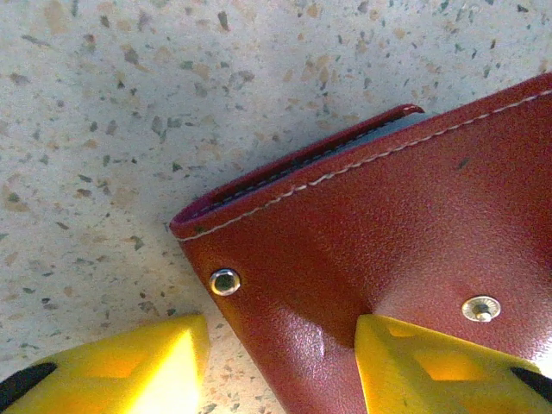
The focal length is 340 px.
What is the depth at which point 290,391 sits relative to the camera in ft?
0.299

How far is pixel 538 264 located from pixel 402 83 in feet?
0.185

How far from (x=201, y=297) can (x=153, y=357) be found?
0.95 inches

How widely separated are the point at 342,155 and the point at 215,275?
0.037 metres

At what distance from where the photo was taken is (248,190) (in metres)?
0.080

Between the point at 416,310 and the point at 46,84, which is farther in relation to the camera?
the point at 416,310

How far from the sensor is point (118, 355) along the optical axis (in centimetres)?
7.0

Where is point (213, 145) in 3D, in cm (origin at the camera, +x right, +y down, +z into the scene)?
(-1.4, -1.4, 7.7)

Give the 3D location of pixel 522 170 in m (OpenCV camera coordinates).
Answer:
(0.053, -0.008, 0.071)

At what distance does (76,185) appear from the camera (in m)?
0.071

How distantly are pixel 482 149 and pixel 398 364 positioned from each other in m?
0.047

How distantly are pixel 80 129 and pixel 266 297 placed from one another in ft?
0.176

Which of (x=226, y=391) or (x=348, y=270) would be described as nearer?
(x=348, y=270)

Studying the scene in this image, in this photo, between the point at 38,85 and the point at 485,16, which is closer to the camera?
the point at 38,85

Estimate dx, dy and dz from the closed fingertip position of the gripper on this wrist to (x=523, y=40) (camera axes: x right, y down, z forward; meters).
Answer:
(0.070, -0.082, 0.002)

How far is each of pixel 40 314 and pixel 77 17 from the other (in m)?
0.064

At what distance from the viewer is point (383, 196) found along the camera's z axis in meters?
0.072

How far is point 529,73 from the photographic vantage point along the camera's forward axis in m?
0.100

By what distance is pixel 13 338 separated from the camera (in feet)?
0.252

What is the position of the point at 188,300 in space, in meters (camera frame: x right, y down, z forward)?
(-0.023, 0.025, 0.088)

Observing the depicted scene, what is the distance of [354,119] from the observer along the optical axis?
0.086m

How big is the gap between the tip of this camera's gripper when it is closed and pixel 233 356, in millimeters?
18

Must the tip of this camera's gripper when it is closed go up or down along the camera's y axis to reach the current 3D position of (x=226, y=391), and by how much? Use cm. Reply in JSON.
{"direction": "down", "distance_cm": 2.2}

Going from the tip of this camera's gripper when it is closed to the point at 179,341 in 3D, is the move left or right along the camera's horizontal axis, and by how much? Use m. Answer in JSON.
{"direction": "left", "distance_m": 0.022}

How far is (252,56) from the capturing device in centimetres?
7.4
